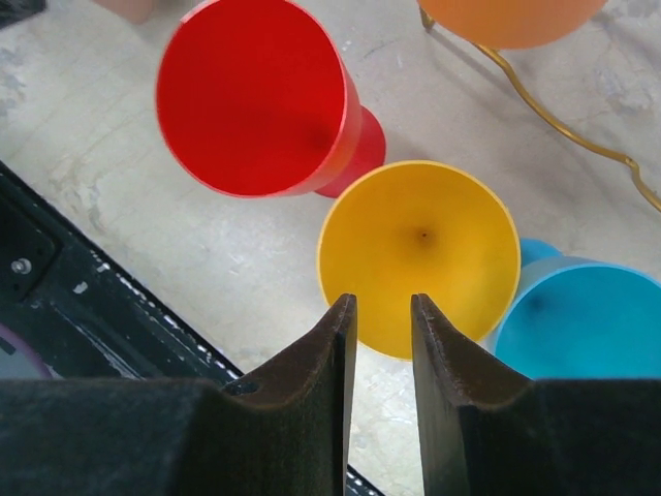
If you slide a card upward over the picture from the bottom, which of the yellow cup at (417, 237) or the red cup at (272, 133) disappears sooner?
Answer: The yellow cup.
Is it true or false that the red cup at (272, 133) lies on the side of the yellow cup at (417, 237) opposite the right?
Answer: True.
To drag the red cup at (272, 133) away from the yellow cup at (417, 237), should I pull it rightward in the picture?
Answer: No.
